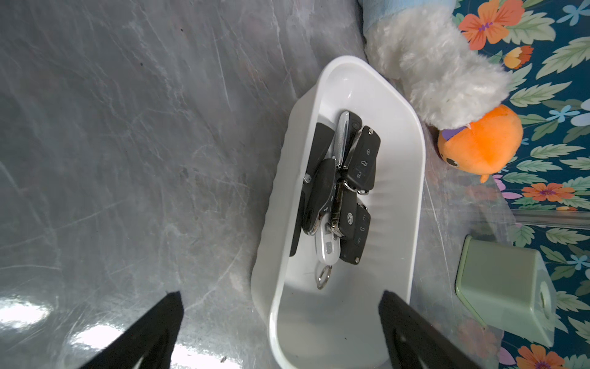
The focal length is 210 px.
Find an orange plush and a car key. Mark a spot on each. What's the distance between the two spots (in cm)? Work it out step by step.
Orange plush: at (478, 148), depth ≈ 31.7 cm
Car key: at (351, 246), depth ≈ 23.6 cm
Gap in the image plane ≈ 25.2 cm
Depth gap = 31.7 − 23.6 = 8.1 cm
Straight-line distance = √(gap in the image plane² + depth gap²) = √(25.2² + 8.1²) = 26.5 cm
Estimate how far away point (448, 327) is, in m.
0.393
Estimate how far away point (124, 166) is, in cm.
14.8
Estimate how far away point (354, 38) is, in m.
0.282
